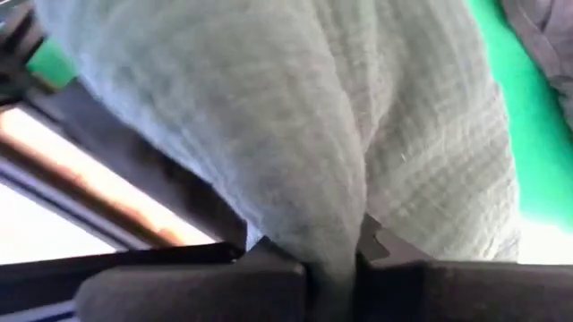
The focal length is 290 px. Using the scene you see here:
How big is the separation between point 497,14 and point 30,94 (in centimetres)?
36.8

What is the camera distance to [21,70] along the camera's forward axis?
0.634 feet

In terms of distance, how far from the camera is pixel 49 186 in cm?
22.0

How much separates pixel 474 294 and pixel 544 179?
395 millimetres

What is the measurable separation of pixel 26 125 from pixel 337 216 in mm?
236

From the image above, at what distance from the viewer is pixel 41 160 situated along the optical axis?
0.705 feet

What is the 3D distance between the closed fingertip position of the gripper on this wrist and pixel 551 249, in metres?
0.421

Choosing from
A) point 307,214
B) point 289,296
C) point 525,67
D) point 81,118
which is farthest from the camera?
point 525,67

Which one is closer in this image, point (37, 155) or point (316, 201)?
point (316, 201)

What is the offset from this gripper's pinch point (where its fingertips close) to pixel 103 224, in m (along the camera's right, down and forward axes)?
(-0.160, 0.033, 0.128)

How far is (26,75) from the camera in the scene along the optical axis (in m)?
0.193

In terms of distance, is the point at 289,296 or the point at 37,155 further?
the point at 37,155

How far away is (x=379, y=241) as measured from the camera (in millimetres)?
67

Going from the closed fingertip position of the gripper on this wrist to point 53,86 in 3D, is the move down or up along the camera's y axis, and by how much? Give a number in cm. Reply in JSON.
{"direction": "up", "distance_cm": 7.1}

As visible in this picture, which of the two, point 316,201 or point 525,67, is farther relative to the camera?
point 525,67

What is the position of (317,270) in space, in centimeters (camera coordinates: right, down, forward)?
(0.7, 2.4, 6.4)

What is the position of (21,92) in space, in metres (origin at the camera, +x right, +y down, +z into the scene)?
(-0.172, -0.045, 0.189)

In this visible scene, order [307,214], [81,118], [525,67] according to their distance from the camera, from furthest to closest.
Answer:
1. [525,67]
2. [81,118]
3. [307,214]

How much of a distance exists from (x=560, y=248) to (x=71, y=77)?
552 millimetres

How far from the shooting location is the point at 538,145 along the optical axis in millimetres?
306

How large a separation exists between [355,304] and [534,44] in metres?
0.304

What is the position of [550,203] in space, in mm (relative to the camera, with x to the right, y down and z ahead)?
(312, 49, 337)

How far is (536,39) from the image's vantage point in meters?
0.245

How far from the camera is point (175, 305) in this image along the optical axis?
0.115 ft

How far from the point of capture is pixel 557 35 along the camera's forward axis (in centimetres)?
23.5

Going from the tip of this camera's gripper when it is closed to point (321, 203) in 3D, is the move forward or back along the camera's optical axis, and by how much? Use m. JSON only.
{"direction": "back", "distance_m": 0.037}
